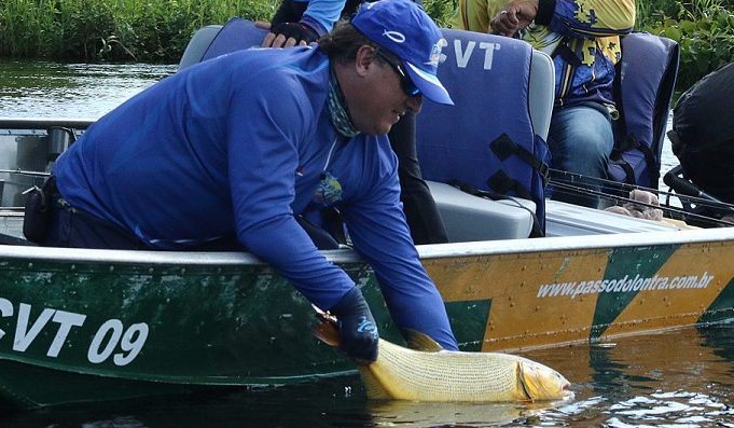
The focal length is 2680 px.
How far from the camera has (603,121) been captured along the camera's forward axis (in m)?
12.4

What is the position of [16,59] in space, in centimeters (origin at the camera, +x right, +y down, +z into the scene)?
(-383, -169, 2933)

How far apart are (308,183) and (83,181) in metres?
0.69

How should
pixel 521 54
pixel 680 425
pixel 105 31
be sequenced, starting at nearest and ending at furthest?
pixel 680 425 → pixel 521 54 → pixel 105 31

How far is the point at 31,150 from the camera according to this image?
450 inches

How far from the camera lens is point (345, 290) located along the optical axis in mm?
7661

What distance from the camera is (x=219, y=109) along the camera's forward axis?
24.8ft

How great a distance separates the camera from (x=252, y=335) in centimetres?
848

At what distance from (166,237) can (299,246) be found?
67 cm

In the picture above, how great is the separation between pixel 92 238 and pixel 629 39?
5696mm

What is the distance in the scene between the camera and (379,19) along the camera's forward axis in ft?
24.3

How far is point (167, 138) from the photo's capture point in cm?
774

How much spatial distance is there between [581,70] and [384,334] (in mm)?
3491

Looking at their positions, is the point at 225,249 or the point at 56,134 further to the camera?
the point at 56,134

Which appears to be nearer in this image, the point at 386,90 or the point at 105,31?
the point at 386,90

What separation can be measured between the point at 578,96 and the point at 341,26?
4.91 meters

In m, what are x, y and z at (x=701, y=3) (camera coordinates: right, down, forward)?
(3.96, -2.49, 31.77)

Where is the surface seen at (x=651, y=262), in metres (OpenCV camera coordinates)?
(1.11, 0.19, 10.44)

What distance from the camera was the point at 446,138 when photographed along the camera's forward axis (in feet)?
35.6

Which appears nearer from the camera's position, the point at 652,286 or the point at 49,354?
the point at 49,354

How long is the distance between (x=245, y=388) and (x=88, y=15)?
71.3 ft

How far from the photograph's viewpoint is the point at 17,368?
777 centimetres

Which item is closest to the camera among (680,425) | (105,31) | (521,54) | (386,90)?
(386,90)
